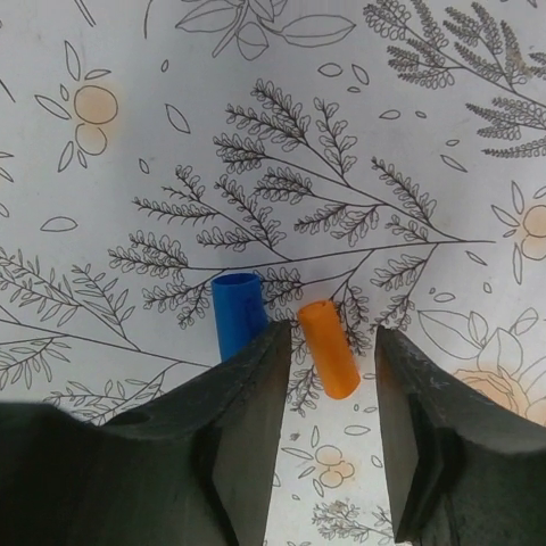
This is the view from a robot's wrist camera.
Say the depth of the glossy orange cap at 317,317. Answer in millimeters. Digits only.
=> 153
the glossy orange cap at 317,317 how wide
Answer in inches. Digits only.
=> 0.5
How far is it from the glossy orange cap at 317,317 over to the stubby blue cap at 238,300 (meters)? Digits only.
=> 0.025
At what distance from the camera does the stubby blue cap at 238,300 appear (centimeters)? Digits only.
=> 14.5
